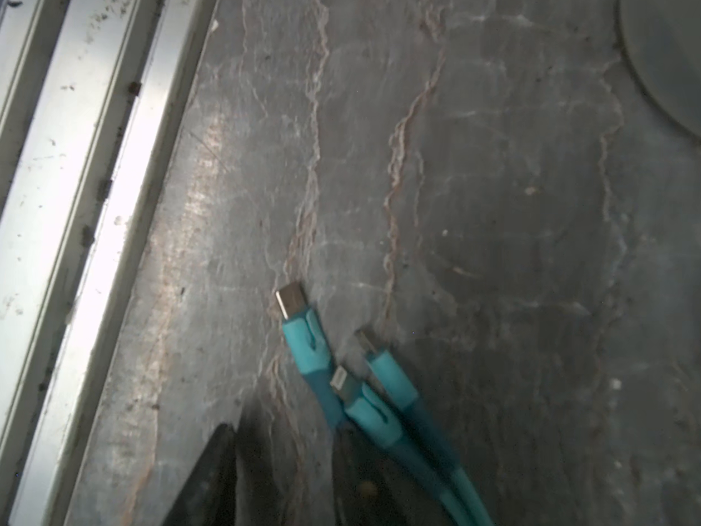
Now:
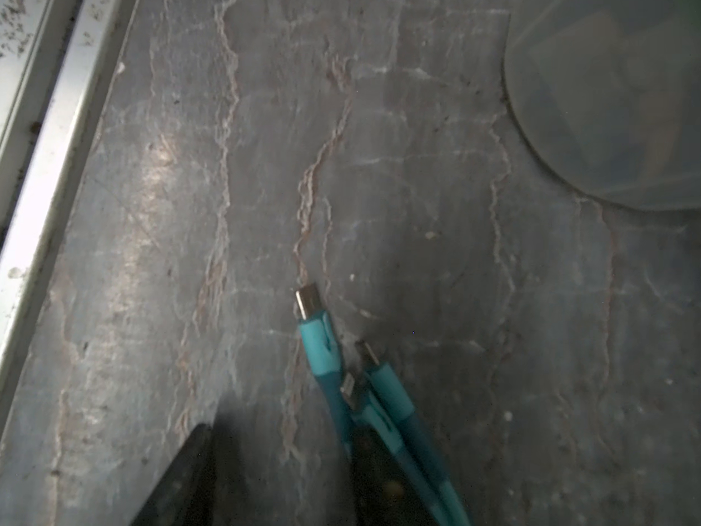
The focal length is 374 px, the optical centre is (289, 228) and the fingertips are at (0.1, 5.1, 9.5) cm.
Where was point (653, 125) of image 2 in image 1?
out of view
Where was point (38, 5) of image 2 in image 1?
out of view
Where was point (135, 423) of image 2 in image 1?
[229, 366]
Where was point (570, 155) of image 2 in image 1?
[696, 105]
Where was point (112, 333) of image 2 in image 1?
[207, 280]
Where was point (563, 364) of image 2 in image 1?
[682, 333]
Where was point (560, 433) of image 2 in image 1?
[676, 407]
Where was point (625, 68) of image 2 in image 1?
out of view
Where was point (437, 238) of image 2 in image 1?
[538, 194]
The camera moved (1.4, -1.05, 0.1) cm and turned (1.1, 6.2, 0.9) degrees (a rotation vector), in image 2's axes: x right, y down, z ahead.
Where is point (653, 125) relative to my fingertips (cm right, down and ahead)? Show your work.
Same point in image 1: out of view, so can't triangulate
Depth by eye ~ 7.8 cm
Right of the camera = (x - centre x) * depth / focal length = (653 - 289) * 7.8 / 374 = 7.6 cm
Down from the camera = (y - centre y) * depth / focal length = (125 - 228) * 7.8 / 374 = -2.1 cm
Offset = (right, down, depth) - fingertips = (7.6, -2.1, 7.8) - (0.1, 5.1, 9.5) = (7.5, -7.2, -1.7) cm
Between the fingers? no
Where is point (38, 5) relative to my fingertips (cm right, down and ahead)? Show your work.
Same point in image 1: out of view, so can't triangulate
Depth by eye ~ 10.9 cm
Right of the camera ~ -7.3 cm
Down from the camera ~ -6.1 cm
Offset = (right, down, depth) - fingertips = (-7.3, -6.1, 10.9) - (0.1, 5.1, 9.5) = (-7.4, -11.2, 1.4) cm
Between the fingers? no
